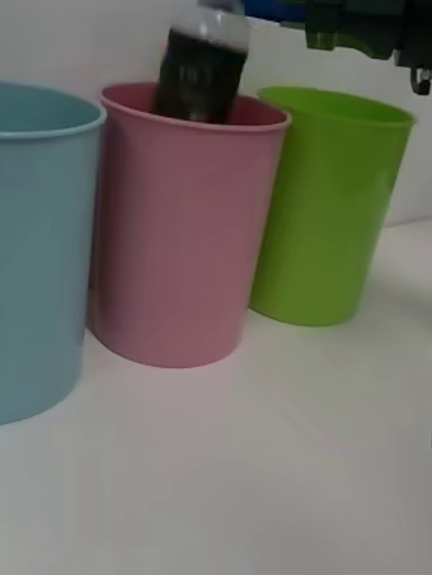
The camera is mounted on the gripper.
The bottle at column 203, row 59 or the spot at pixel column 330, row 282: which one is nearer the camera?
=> The bottle at column 203, row 59.
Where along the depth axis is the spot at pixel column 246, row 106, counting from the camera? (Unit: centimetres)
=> 52.6 centimetres.
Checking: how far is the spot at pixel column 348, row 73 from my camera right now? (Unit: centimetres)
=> 71.3 centimetres.
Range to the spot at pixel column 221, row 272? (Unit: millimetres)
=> 478 millimetres.
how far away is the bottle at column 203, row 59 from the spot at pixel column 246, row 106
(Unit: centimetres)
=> 9.5 centimetres.
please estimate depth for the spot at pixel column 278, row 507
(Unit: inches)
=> 15.0 inches.
